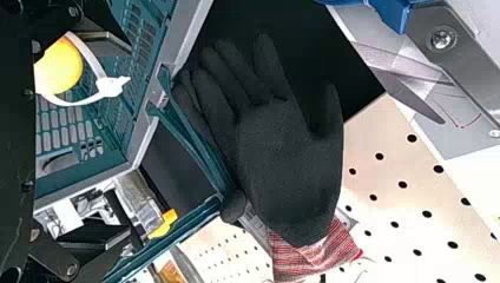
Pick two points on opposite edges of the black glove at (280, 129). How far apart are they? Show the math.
Physical span: about 17.0 cm
Opposite edges: (218, 42), (335, 205)
Span in the image = sqrt((335 - 218)^2 + (205 - 42)^2) = 201 px
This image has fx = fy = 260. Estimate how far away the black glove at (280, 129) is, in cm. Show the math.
Distance = focal length * physical span / span in the image = 260 * 17.0 / 201 = 22.0 cm
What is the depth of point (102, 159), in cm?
30.8
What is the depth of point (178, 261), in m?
0.426
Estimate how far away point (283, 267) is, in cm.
20.7
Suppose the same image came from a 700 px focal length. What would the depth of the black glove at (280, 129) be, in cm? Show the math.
Distance = focal length * physical span / span in the image = 700 * 17.0 / 201 = 59.2 cm
